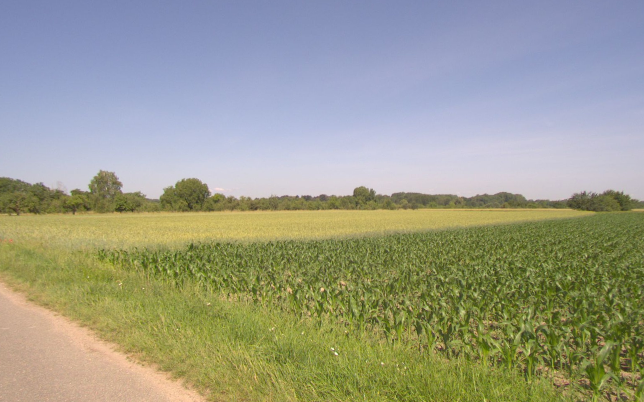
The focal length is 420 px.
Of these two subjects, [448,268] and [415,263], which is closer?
[448,268]

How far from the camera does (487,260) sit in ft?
45.3

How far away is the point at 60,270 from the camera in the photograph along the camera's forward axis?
8.42 m

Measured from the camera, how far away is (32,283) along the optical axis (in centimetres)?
770

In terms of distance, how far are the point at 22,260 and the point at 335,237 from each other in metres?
18.1

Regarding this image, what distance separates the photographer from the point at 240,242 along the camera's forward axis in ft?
66.9

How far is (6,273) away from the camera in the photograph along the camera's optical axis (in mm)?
8730

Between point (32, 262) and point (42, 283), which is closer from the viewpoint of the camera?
point (42, 283)

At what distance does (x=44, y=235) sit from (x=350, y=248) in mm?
13481

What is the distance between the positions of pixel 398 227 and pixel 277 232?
13.6m

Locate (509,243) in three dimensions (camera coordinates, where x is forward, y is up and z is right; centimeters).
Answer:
(2112, -207, 946)

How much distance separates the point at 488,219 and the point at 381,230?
97.7 feet

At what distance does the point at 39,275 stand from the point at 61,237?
37.0 ft

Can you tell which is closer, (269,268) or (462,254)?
(269,268)

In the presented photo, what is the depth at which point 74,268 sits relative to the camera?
8.63m

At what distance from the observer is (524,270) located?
11534mm

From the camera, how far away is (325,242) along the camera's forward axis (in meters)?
20.7

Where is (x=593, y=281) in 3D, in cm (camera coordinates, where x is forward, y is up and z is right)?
(1002, -186, 645)

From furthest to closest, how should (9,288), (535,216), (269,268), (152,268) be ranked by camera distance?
1. (535,216)
2. (269,268)
3. (152,268)
4. (9,288)

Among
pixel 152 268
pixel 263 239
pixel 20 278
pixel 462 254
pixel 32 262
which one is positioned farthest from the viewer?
pixel 263 239

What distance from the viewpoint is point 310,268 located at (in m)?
13.7

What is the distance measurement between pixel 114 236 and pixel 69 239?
2.27 m

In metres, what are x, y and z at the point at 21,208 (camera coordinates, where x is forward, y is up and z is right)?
(78.78, -1.31, -57.20)
